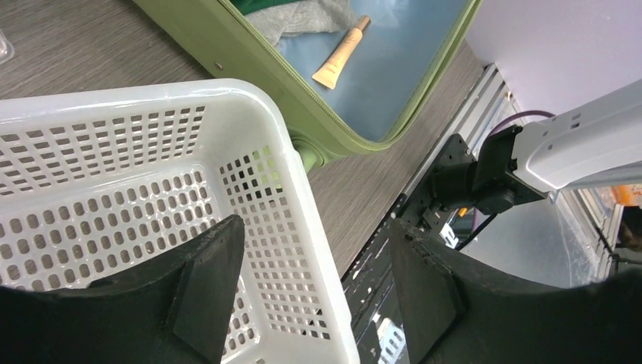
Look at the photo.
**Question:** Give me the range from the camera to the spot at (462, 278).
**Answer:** 77 millimeters.

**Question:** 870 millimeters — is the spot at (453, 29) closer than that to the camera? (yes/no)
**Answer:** Yes.

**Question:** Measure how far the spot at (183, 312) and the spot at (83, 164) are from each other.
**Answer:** 207 millimeters.

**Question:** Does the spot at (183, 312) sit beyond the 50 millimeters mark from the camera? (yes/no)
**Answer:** Yes.

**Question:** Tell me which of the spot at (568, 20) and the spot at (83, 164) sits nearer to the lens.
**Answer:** The spot at (83, 164).

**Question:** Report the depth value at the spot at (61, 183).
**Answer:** 244 millimeters.

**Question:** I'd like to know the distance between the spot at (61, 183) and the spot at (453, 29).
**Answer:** 406 millimeters.

